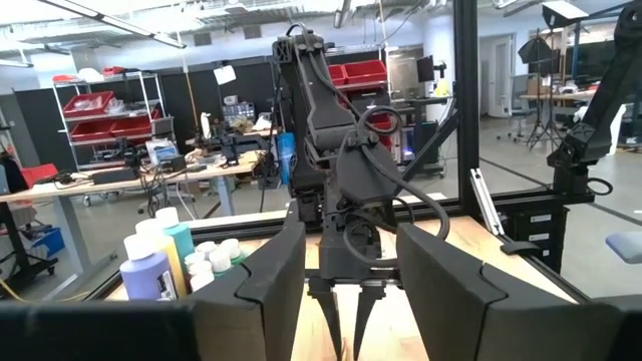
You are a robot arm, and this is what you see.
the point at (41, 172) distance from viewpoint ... 223.9 centimeters
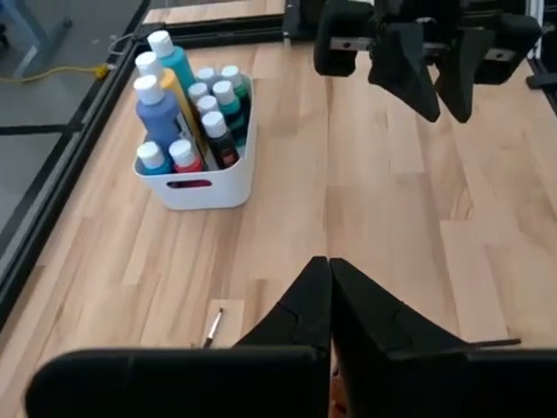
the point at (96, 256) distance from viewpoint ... 50.7 centimeters
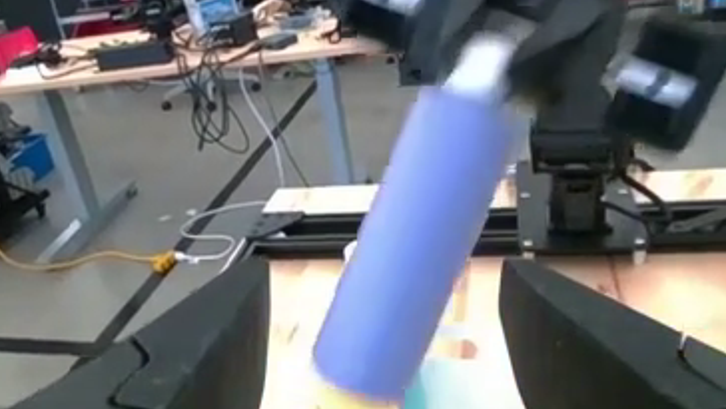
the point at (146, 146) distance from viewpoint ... 373.4 centimeters
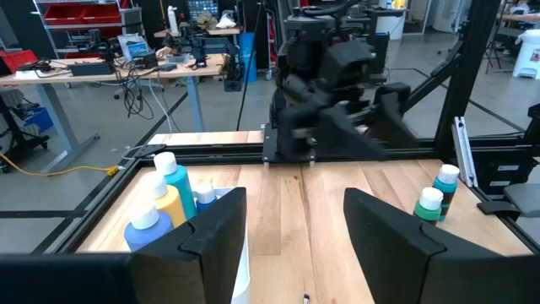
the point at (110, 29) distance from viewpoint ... 378.5 centimeters
